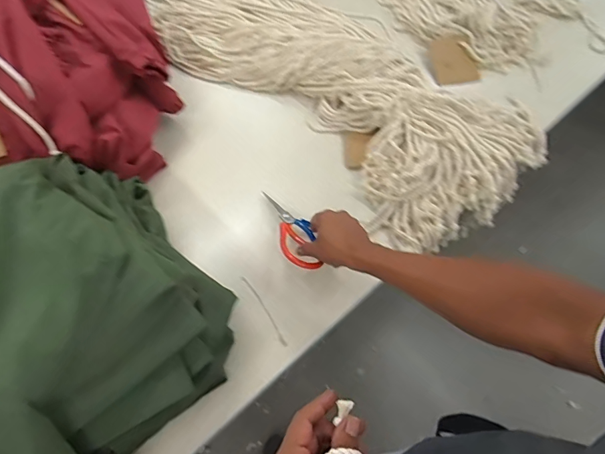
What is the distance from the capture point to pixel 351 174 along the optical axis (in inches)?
31.68

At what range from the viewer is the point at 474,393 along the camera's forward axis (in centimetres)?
139.9

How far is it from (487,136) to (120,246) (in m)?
0.657

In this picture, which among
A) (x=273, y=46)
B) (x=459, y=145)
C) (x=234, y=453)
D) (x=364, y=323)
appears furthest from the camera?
(x=364, y=323)

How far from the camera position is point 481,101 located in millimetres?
869

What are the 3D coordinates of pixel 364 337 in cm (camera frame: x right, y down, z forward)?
(19.0, 35.3, 141.2)

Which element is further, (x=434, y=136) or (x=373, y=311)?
(x=373, y=311)

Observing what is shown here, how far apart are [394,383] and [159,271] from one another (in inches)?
42.43

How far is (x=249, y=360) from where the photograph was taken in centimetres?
64.4

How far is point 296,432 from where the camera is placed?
0.377 m

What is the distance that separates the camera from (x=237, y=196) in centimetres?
78.1

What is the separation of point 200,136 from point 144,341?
48.3 centimetres

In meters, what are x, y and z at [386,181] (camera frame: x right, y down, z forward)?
(0.139, -0.079, 0.744)

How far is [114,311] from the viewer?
0.478m

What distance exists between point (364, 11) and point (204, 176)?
1.941ft

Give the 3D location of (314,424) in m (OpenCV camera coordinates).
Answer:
(0.008, 0.178, 0.397)

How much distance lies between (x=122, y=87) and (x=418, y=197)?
55.9cm

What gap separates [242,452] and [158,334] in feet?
3.021

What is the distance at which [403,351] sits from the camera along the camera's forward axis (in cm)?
141.8

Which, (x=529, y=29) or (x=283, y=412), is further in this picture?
(x=283, y=412)

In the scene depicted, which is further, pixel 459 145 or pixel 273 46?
pixel 273 46

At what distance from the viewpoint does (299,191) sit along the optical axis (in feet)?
2.618

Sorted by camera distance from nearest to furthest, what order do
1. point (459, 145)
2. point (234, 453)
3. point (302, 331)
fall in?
1. point (302, 331)
2. point (459, 145)
3. point (234, 453)
